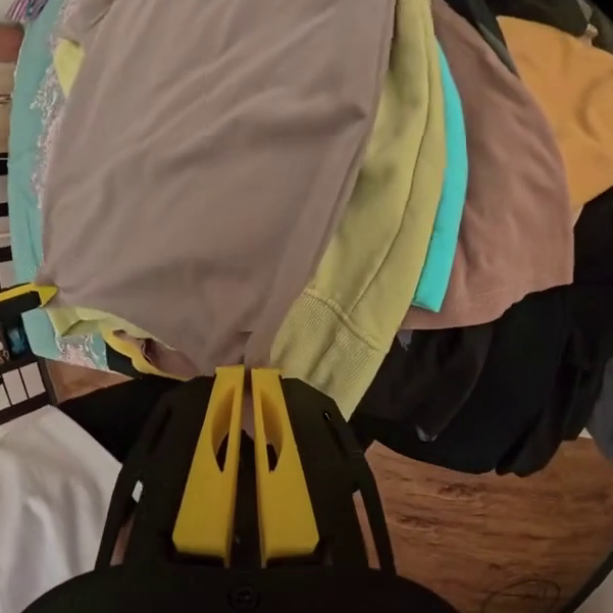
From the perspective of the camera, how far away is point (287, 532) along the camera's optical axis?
0.052 meters

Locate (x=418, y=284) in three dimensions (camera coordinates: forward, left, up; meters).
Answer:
(0.195, -0.077, 0.017)

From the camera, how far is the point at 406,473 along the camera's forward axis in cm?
100.8

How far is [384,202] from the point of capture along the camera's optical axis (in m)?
0.187

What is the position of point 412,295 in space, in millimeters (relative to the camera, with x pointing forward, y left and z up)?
(194, -72, 10)

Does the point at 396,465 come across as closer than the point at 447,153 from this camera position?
No

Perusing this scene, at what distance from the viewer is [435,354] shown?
220 millimetres

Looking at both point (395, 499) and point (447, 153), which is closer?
point (447, 153)

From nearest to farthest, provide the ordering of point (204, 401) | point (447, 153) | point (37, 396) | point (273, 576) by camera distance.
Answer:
point (273, 576), point (204, 401), point (447, 153), point (37, 396)

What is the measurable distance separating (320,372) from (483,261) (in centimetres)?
15.1

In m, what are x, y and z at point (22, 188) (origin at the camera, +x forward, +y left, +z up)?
(0.642, 0.910, 0.487)

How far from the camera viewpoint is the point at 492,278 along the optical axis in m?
0.186

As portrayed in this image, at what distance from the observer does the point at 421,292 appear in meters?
0.195

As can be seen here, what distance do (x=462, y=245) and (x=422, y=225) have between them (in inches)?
1.42

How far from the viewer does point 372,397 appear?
24.9 centimetres

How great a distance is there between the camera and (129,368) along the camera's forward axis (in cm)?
42.5

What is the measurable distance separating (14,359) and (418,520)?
3.725 metres

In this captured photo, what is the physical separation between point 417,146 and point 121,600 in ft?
0.770

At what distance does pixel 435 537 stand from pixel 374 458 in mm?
509

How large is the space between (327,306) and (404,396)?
10.5cm

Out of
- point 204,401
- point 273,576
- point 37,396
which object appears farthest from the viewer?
point 37,396

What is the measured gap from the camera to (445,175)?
0.588 feet

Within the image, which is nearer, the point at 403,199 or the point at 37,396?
the point at 403,199
